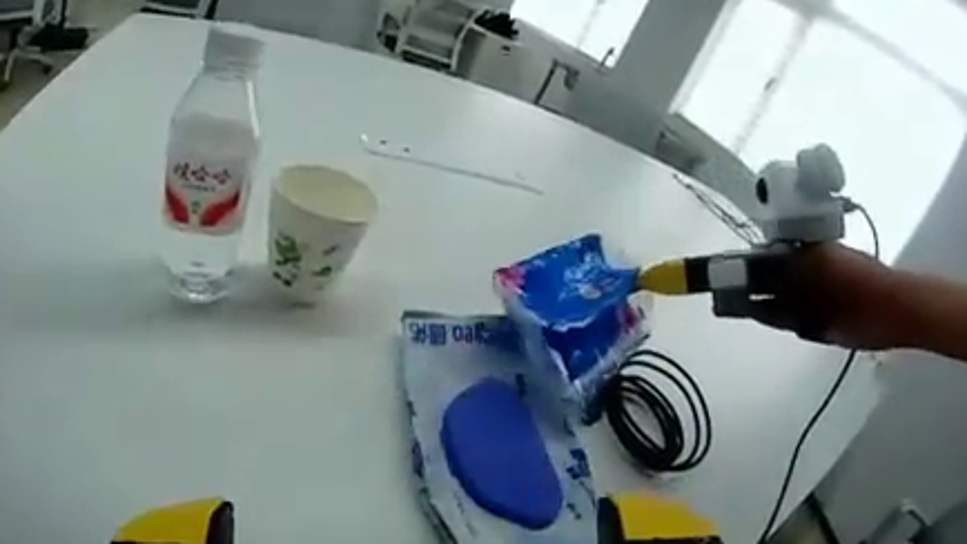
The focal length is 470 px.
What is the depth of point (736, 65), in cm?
214.4
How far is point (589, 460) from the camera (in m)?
0.319
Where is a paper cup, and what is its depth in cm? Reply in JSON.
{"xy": [330, 230], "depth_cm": 28.4}
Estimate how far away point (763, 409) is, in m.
0.486
